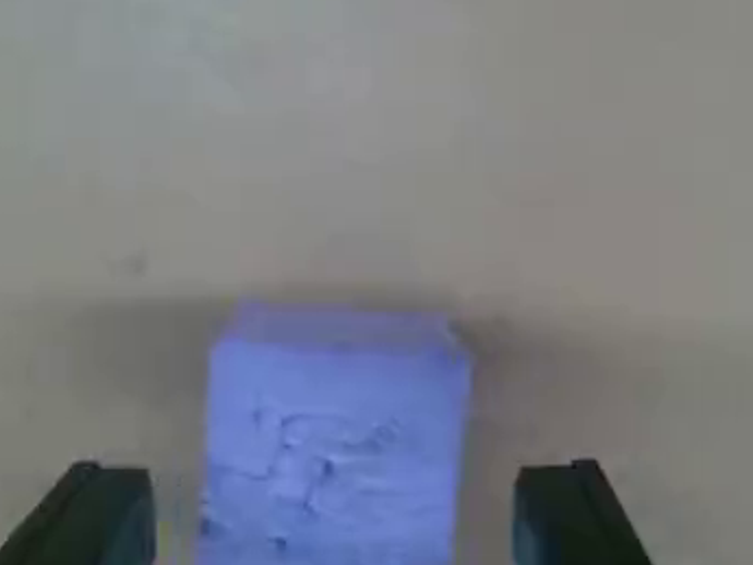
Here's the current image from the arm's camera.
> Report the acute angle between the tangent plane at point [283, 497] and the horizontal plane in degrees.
1
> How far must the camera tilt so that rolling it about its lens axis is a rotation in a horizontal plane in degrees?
7
